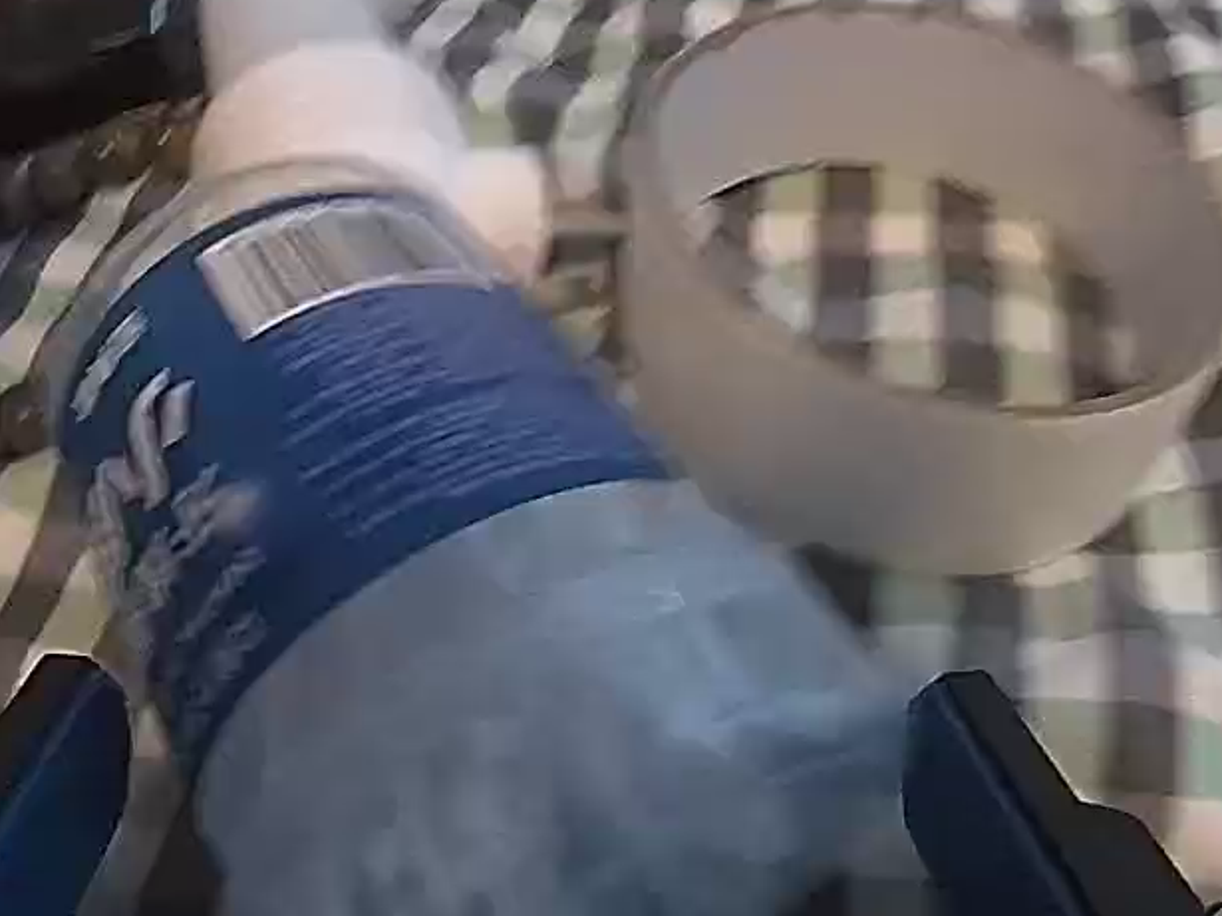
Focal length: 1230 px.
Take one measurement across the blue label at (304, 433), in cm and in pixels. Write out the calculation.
Real size ≈ 4.9 cm
Edges: (102, 560), (523, 296)
Size in the image = sqrt((523 - 102)^2 + (560 - 296)^2) = 497 px
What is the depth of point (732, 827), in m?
0.090
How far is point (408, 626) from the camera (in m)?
0.092
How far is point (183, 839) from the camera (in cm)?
13.9
